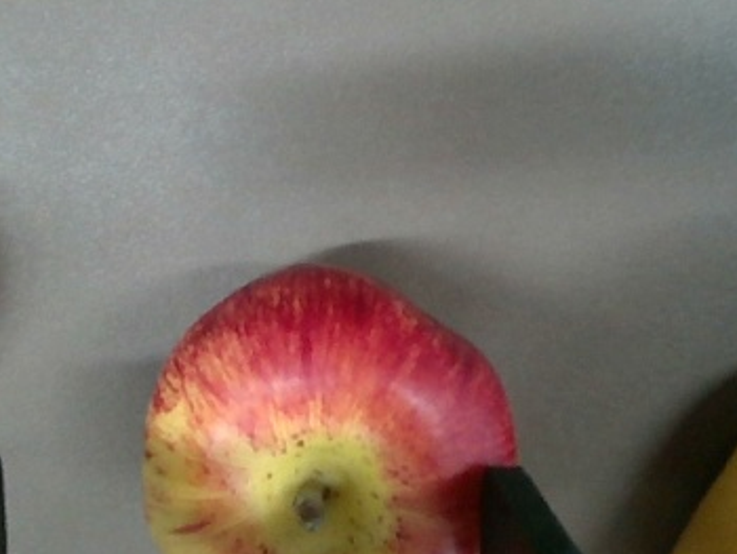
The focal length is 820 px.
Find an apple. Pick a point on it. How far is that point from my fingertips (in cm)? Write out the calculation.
Where the fingertips would meet: pixel (241, 505), depth ≈ 16.4 cm
Apple: pixel (325, 462), depth ≈ 14.5 cm
Forward = object depth - fingertip depth = 14.5 - 16.4 = -1.9 cm
Right of the fingertips ≈ 1.6 cm
Down from the fingertips ≈ -1.5 cm
Distance = √(forward² + right² + down²) = √((-1.9)² + 1.6² + (-1.5)²) = 2.9 cm
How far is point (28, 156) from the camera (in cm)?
20.9
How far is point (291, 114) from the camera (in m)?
0.202
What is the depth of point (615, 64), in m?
0.193
